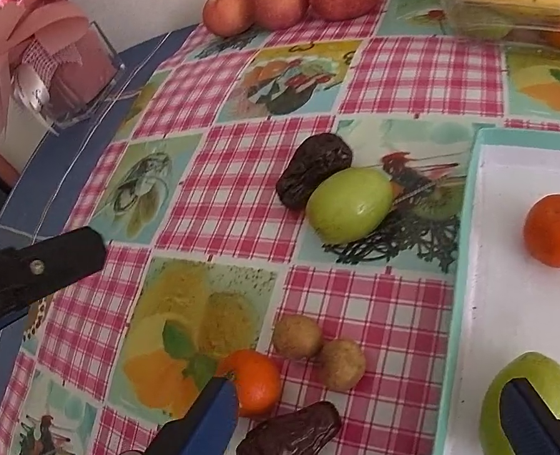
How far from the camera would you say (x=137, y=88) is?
485 mm

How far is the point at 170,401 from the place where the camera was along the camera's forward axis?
22.0 centimetres

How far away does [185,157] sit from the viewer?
33.8 cm

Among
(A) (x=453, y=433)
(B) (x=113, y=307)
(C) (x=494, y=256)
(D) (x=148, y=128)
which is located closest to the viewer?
(A) (x=453, y=433)

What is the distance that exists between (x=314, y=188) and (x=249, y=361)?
0.368ft

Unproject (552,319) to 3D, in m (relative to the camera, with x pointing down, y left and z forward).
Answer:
(0.043, -0.133, 0.150)

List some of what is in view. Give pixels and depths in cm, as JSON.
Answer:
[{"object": "date", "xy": [288, 443], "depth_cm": 15.4}, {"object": "green fruit", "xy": [350, 203], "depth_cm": 20.1}, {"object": "tablecloth", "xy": [417, 62], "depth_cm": 28.6}, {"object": "tray", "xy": [454, 351], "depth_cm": 14.6}]

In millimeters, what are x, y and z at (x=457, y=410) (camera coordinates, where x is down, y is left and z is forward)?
(86, -81, 150)

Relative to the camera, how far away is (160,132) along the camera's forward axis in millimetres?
381

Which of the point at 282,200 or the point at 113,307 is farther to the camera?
the point at 113,307

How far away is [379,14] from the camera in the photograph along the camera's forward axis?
36.5 cm

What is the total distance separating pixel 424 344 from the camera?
0.177m

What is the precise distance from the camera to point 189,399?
0.705 ft

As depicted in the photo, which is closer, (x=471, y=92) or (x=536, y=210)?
(x=536, y=210)

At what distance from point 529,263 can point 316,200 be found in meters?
0.122

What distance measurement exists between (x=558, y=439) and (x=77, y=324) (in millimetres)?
339

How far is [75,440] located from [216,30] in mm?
462

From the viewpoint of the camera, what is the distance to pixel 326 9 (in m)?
0.359
